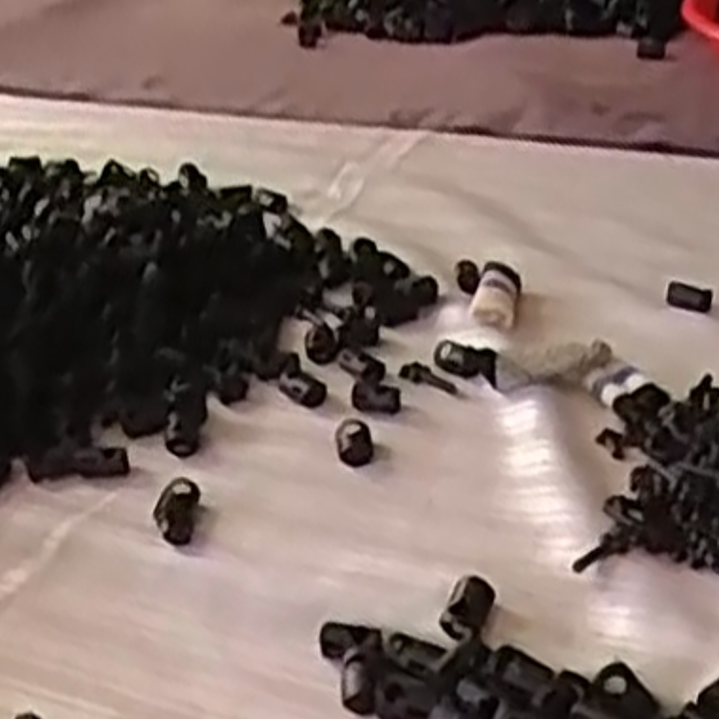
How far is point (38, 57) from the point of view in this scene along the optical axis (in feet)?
3.076

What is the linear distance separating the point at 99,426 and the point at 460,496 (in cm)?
15.5

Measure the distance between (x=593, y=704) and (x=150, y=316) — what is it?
27.1 centimetres

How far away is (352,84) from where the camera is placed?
0.789 meters

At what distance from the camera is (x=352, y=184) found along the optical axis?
70.2cm

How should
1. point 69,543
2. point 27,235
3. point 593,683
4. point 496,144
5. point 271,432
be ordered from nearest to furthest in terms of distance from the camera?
point 593,683 < point 69,543 < point 271,432 < point 27,235 < point 496,144

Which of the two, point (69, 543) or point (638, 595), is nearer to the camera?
point (638, 595)

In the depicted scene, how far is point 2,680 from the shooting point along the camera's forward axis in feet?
1.375

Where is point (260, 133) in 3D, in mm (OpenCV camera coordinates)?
(-56, -129, 754)

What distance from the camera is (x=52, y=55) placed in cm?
93.0

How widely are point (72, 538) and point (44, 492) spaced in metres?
0.034

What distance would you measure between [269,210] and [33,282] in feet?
0.514

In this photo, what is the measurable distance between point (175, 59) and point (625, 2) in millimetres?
297

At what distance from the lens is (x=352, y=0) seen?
0.944 metres

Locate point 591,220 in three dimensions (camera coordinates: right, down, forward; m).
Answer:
(0.110, -0.066, 0.624)

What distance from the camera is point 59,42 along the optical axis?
3.083 feet

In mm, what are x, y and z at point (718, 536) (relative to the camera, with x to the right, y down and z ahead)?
(117, 58, 424)

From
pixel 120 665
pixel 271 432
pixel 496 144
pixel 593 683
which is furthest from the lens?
pixel 496 144

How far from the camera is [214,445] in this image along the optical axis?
51.9 centimetres

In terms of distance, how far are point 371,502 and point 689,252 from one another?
0.698 ft

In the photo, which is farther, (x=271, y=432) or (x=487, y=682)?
(x=271, y=432)

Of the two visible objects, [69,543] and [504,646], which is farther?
[69,543]

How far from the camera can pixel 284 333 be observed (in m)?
0.581
